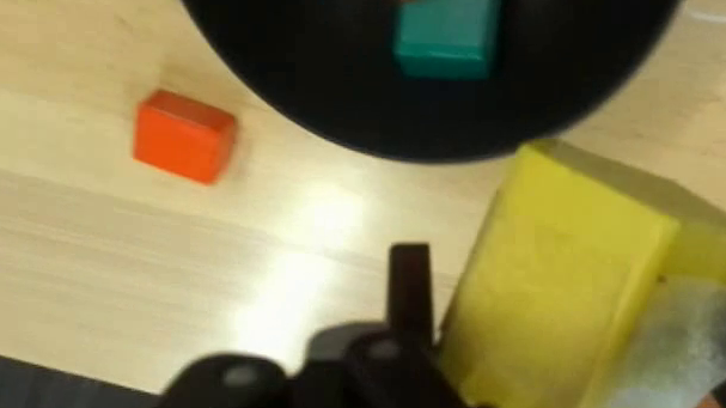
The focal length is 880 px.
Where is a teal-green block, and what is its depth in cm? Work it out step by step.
Position in the image: (449, 26)
Endpoints: (397, 22), (498, 22)
Span in the image = 498 − 397 = 101 px
True span ≈ 3.6 cm
Distance = focal length × true span / span in the image = 880 × 3.6 / 101 = 31.4 cm
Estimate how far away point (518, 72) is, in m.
0.32
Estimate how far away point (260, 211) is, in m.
0.41
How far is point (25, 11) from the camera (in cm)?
37.5
